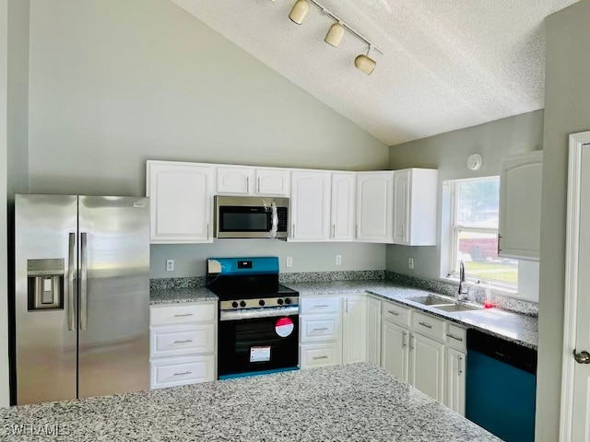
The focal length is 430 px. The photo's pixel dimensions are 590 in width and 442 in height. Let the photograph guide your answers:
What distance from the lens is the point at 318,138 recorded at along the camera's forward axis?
4562 mm

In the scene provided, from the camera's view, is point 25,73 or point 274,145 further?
point 274,145

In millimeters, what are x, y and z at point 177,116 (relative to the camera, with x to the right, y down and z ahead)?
(-1106, -984, 4031)

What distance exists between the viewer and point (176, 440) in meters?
1.25

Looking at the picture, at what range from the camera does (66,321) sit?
9.96 feet

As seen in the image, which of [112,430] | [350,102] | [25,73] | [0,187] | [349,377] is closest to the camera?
[112,430]

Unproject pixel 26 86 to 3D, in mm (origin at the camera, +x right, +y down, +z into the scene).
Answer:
(-2209, -1110, 3523)

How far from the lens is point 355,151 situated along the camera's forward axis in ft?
15.5

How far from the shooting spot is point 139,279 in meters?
3.26

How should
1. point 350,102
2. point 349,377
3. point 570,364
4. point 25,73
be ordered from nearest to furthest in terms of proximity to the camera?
point 349,377
point 570,364
point 25,73
point 350,102

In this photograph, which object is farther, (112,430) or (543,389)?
(543,389)

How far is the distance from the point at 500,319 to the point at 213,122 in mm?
3007

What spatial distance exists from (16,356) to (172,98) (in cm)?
246

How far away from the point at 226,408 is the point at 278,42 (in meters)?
3.25

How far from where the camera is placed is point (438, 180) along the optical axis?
13.6 ft

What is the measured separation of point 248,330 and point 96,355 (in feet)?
3.93

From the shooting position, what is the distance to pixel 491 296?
11.3 ft

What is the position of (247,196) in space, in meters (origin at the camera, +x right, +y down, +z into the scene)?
(-0.44, -0.23, 3.97)

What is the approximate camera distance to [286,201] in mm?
4094

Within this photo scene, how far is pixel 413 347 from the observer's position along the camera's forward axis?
138 inches

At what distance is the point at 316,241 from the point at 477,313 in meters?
1.68

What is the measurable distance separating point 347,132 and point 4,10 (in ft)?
10.3

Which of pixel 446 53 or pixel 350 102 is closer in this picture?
pixel 446 53
